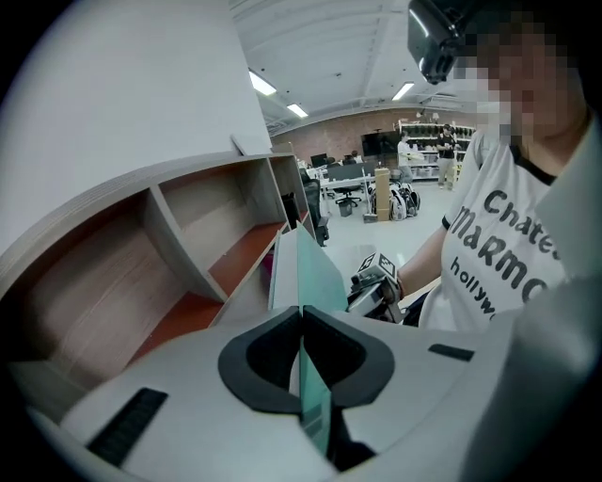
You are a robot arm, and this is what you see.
depth to point column 296, row 113 (m) = 3.1
depth to point column 386, row 145 (m) = 3.6
depth to point column 198, row 282 (m) = 0.2
depth to point column 356, row 240 (m) = 2.1
depth to point column 208, row 230 (m) = 0.3
